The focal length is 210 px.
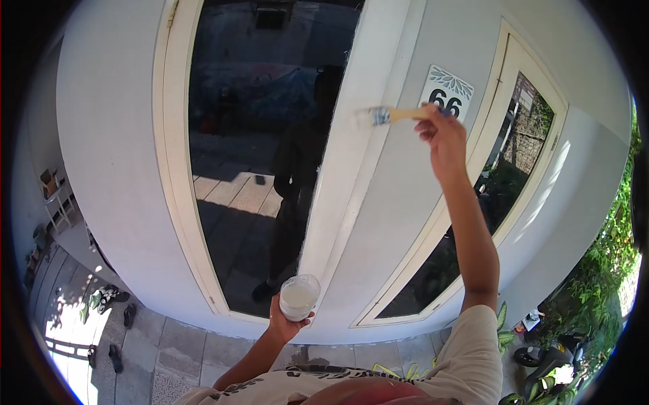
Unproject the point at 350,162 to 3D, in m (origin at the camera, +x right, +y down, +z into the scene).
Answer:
(0.047, -0.088, 0.472)

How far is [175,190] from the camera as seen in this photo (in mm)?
482

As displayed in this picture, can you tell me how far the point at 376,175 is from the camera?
51.9 centimetres

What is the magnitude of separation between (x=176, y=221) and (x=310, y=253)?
46.3cm

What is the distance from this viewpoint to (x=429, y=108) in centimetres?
29.0

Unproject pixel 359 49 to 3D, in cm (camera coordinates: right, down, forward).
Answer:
(5.6, -29.1, 32.0)

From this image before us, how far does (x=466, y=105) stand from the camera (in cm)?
41.3

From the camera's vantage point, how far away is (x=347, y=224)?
615 millimetres

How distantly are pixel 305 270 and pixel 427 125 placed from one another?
1.888 ft

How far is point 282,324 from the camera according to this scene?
1.397 ft

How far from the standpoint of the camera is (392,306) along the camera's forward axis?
1.84m

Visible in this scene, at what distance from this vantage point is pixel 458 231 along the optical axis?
0.33m

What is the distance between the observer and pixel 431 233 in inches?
26.70

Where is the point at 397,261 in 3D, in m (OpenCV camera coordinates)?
(0.257, 0.231, 0.741)
